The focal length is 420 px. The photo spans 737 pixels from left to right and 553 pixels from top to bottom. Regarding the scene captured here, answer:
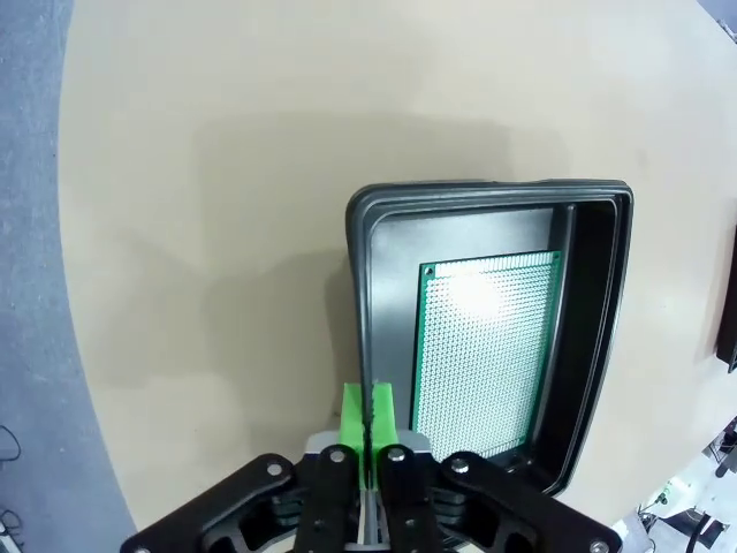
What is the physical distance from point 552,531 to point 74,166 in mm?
190

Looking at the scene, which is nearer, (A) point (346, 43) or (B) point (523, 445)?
(A) point (346, 43)

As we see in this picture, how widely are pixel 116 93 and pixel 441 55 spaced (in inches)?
5.40

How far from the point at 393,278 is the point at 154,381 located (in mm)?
107

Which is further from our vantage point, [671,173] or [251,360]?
[671,173]

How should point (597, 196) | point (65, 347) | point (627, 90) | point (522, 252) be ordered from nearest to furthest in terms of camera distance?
point (597, 196), point (522, 252), point (627, 90), point (65, 347)

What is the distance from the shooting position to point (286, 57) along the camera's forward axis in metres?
0.143

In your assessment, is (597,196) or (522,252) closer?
(597,196)

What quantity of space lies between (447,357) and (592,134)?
159mm

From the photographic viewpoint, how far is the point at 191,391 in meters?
0.160

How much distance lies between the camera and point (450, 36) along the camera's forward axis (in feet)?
0.542

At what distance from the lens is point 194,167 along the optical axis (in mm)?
141

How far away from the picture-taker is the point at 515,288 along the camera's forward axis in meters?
0.181

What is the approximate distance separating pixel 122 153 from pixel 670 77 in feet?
1.190

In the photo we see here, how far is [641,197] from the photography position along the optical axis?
24.2cm

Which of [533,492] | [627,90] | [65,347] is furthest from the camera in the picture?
[65,347]

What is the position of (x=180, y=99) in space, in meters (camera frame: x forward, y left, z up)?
(0.132, 0.070, 0.067)

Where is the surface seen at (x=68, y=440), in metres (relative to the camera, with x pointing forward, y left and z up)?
(0.897, 0.858, -0.453)

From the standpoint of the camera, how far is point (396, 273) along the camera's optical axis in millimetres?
158

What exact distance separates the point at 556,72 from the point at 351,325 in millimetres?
174

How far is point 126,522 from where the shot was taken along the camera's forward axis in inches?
40.09

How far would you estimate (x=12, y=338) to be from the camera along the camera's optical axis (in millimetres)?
785

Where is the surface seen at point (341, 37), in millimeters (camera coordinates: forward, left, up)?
(148, 11, 99)
